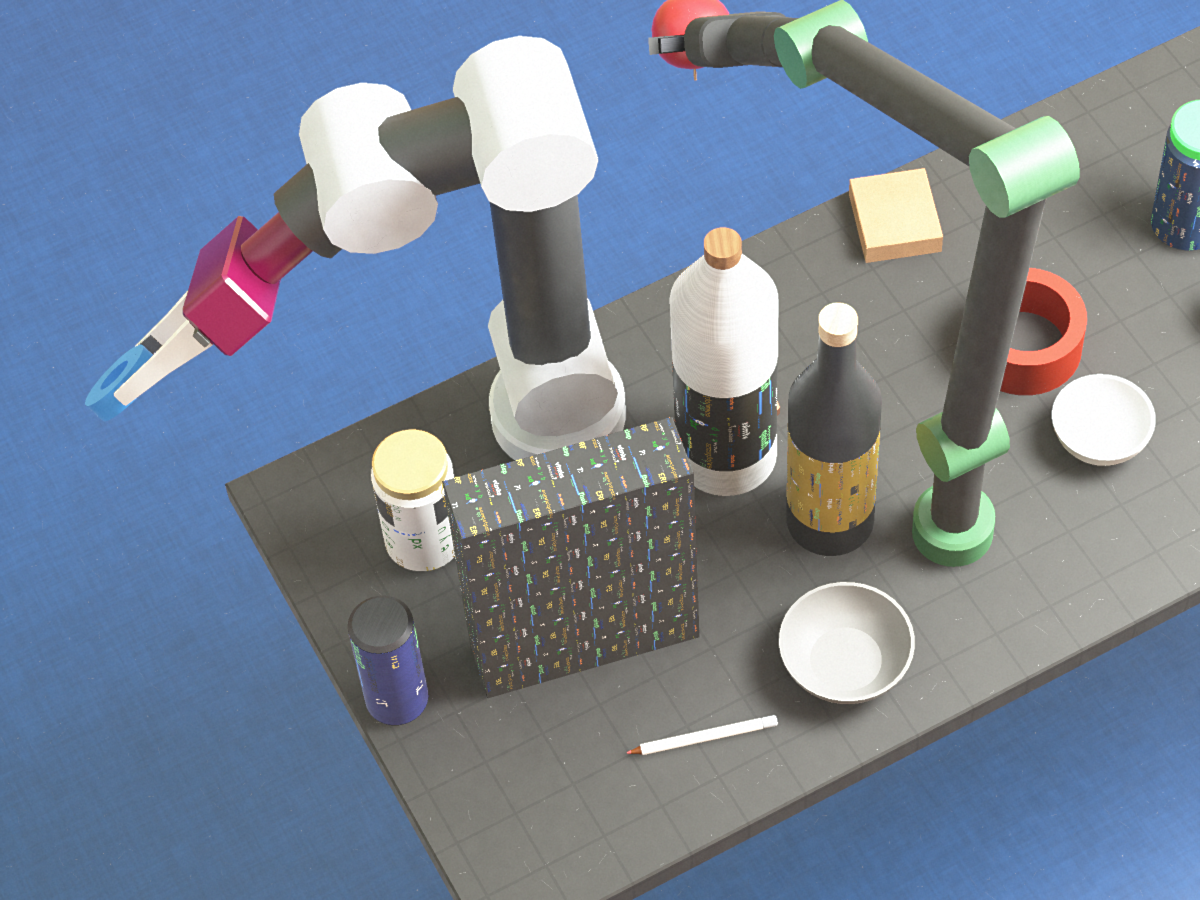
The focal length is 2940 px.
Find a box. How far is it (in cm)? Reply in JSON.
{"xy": [576, 556], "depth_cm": 231.5}
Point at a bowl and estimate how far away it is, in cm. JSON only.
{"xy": [846, 642], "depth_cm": 247.2}
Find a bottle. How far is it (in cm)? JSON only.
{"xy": [833, 442], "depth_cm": 237.0}
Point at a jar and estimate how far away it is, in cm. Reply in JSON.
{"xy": [413, 499], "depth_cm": 243.2}
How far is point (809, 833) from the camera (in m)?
3.283
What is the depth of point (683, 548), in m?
2.354
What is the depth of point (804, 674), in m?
2.450
